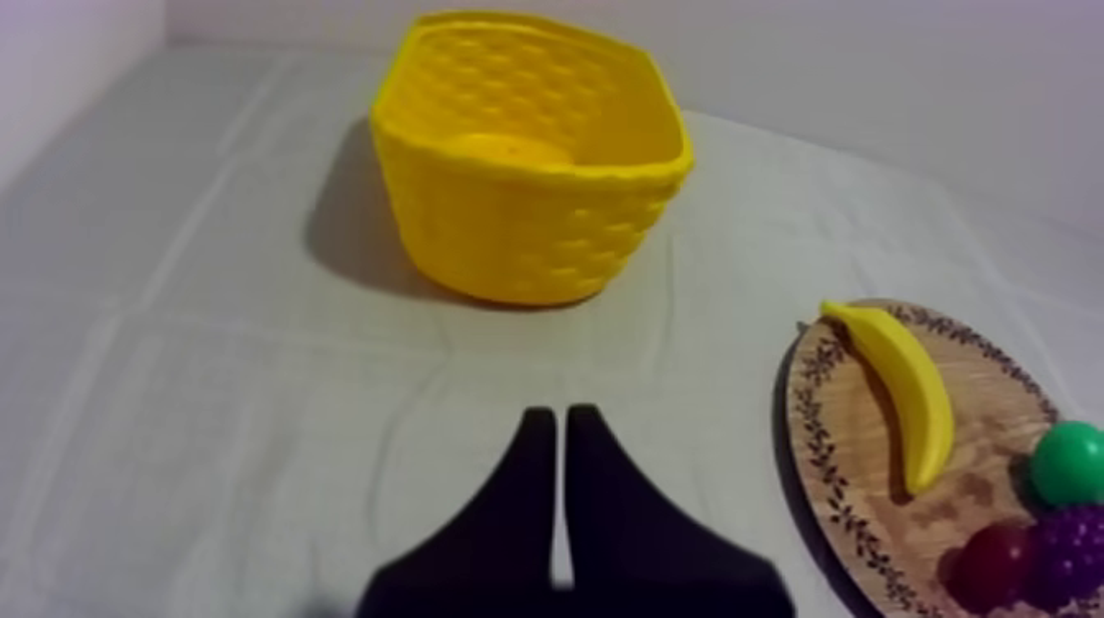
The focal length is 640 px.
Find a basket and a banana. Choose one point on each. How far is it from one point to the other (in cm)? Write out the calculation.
Basket: pixel (508, 189), depth ≈ 32.4 cm
Banana: pixel (902, 364), depth ≈ 39.0 cm
Offset in the image plane ≈ 28.3 cm
Depth offset = 39.0 - 32.4 = 6.6 cm
Total distance = √(offset in the image plane² + depth offset²) = √(28.3² + 6.6²) = 29.1 cm
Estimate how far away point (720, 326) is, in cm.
43.8
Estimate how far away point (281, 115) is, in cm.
52.9
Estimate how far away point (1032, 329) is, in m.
0.54
